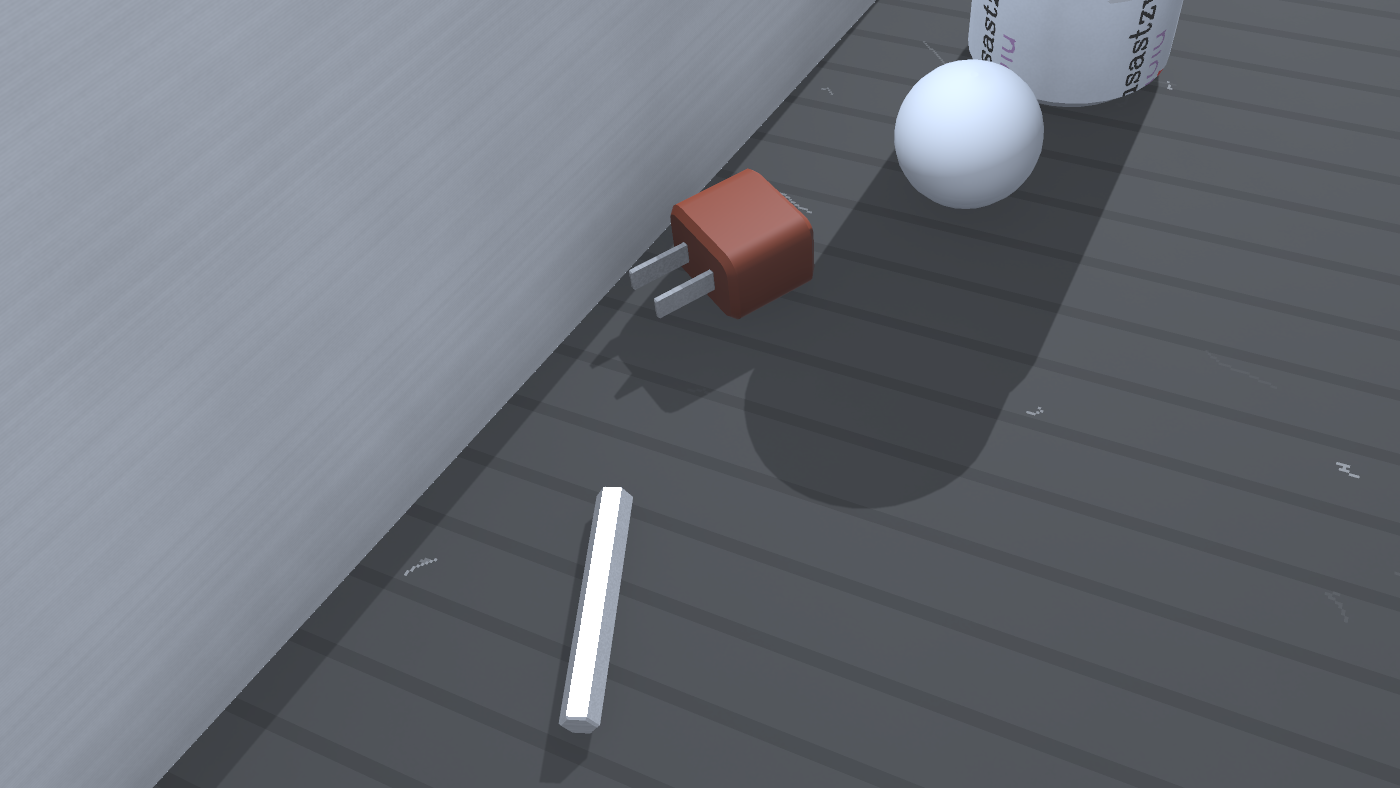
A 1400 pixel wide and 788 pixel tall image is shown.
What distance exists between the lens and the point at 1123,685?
25.2 centimetres

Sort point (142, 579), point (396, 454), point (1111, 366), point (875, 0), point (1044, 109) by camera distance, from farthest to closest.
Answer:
point (875, 0), point (1044, 109), point (1111, 366), point (396, 454), point (142, 579)

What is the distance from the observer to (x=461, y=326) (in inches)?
11.21

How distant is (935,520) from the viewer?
28.1 centimetres

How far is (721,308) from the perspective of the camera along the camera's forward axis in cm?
32.4

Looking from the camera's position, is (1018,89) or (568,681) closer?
(568,681)

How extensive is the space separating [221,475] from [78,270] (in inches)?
2.25

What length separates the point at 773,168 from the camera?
0.36m

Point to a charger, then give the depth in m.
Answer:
(733,248), 0.309 m

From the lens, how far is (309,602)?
0.28m

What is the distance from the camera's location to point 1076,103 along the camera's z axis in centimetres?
35.8

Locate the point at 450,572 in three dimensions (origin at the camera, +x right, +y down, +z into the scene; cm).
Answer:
(-5.8, 4.1, 28.3)

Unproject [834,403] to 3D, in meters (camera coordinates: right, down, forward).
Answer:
(0.034, 0.002, 0.304)

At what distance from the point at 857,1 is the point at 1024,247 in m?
0.12

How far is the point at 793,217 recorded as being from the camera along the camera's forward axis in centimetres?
31.4

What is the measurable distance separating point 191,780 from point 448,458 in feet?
0.30

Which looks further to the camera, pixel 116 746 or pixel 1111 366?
pixel 1111 366

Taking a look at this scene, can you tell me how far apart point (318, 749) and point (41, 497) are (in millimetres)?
85
